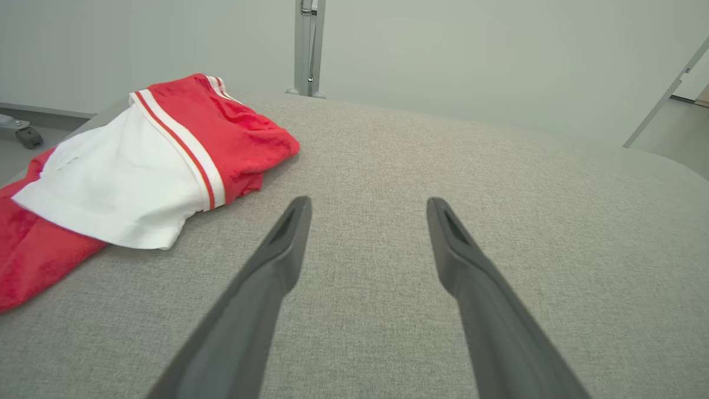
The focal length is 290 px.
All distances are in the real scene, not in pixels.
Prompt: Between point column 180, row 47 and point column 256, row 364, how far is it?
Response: 79.7 centimetres

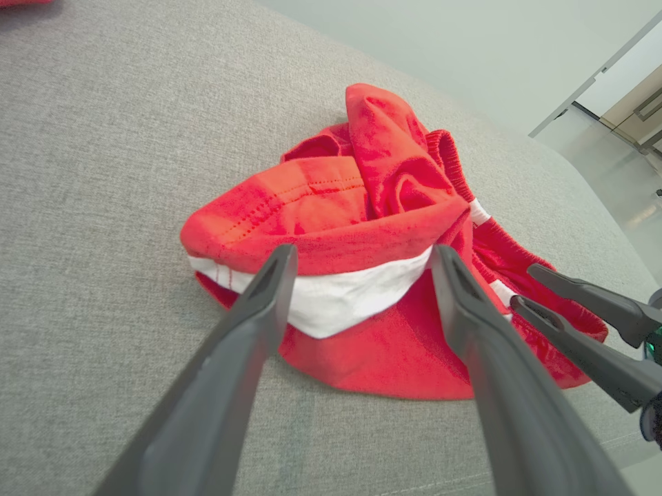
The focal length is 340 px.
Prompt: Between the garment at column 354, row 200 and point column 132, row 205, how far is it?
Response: 10.7 centimetres

